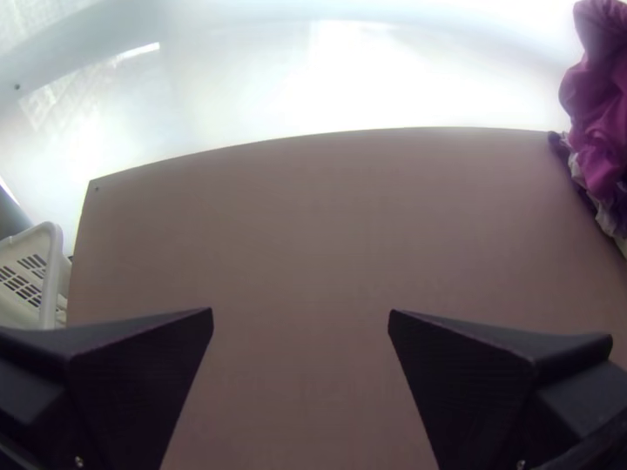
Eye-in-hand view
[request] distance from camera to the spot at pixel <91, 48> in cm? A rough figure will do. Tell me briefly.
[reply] Looks like 33 centimeters.
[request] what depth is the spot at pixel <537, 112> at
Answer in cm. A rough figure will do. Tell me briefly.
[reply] Roughly 65 centimeters from the viewpoint.
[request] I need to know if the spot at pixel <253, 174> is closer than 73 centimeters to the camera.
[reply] Yes.
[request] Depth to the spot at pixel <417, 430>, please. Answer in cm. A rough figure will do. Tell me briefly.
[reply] 25 centimeters.
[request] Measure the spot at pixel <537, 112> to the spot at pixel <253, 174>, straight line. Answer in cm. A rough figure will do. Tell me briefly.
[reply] My estimate is 84 centimeters.
